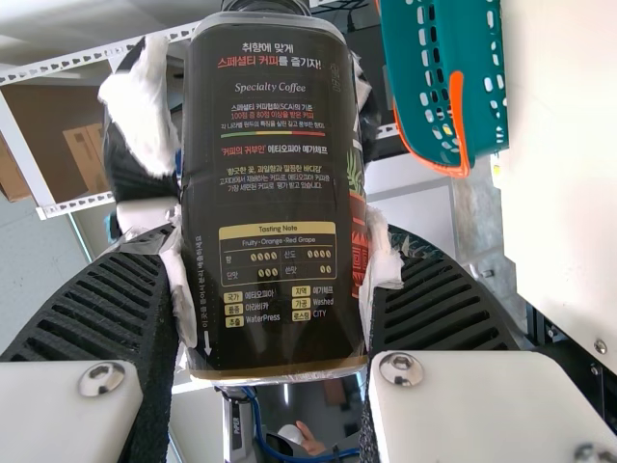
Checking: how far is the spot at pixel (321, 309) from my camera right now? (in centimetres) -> 9.7 cm
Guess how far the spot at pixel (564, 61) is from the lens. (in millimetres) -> 340 mm
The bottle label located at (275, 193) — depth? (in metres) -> 0.098 m
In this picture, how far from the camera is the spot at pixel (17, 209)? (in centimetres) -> 199.3 cm
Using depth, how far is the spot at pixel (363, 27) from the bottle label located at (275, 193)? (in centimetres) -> 110.9 cm
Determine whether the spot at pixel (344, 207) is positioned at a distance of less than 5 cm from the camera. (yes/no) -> no
